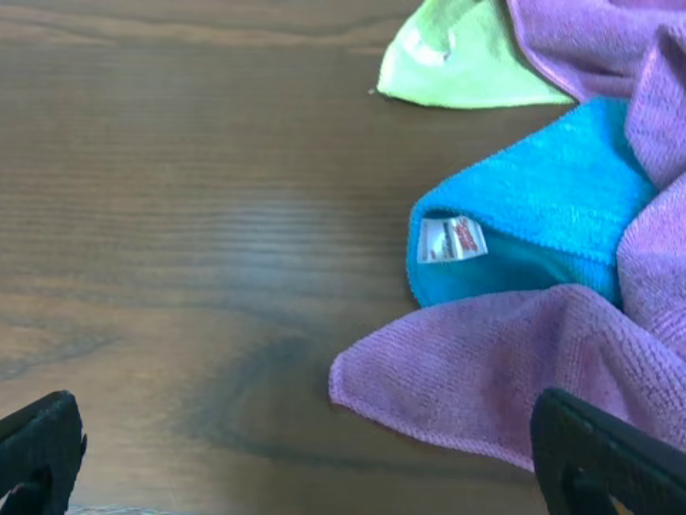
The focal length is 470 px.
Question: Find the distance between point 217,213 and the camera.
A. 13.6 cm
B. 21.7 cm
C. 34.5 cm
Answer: B. 21.7 cm

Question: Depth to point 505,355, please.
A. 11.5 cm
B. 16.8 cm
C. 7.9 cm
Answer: B. 16.8 cm

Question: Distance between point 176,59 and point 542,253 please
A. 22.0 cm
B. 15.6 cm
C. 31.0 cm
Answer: A. 22.0 cm

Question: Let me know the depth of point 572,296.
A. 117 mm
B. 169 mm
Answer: B. 169 mm

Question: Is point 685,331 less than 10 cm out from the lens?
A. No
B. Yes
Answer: A. No

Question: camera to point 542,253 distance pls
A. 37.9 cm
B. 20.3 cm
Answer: B. 20.3 cm

